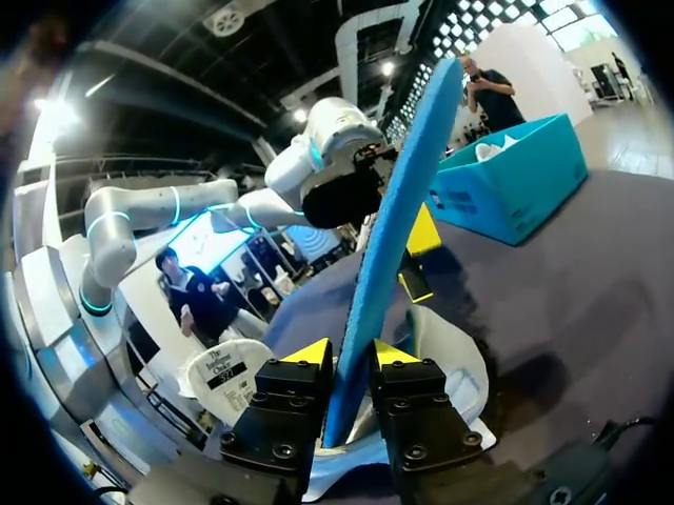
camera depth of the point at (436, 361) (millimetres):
101
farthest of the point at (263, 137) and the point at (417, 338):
point at (263, 137)
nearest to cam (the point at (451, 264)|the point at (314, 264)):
point at (451, 264)
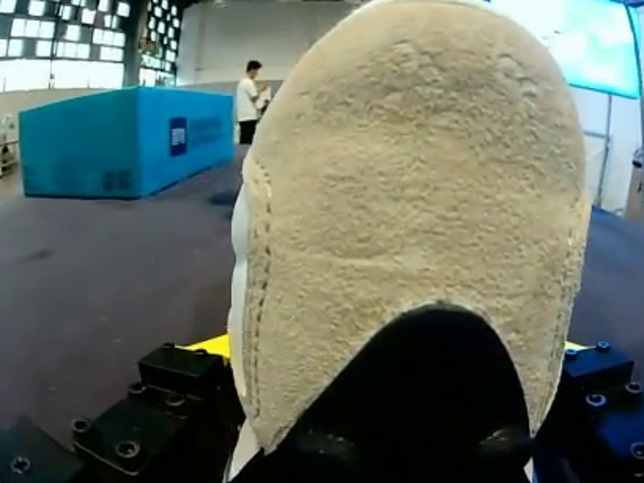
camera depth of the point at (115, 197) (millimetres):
377
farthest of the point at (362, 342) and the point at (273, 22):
point at (273, 22)
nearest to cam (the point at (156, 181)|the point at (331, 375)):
point at (331, 375)
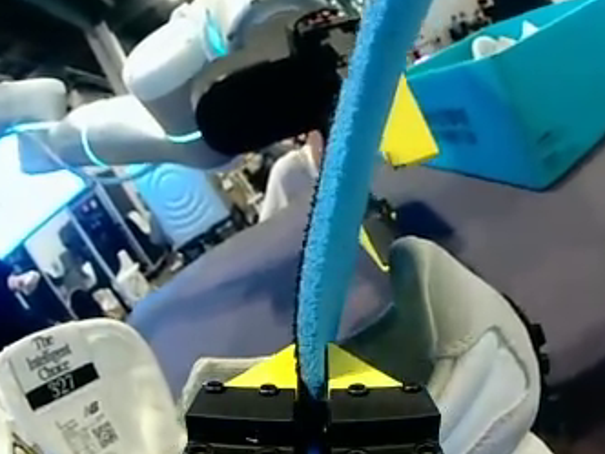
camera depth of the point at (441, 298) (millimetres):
118
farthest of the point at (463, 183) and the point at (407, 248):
point at (463, 183)
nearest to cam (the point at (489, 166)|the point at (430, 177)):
point at (489, 166)
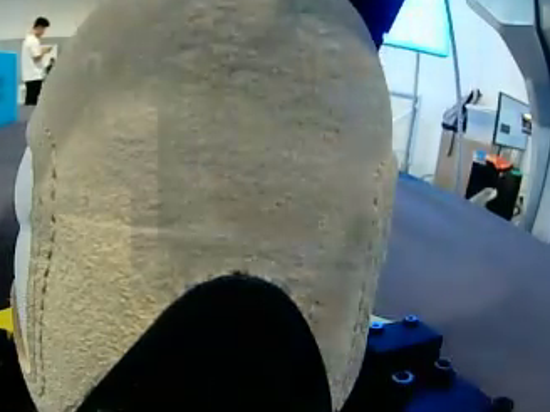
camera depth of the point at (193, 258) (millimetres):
49
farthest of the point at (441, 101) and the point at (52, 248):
point at (441, 101)
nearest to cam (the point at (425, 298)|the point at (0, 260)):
point at (0, 260)
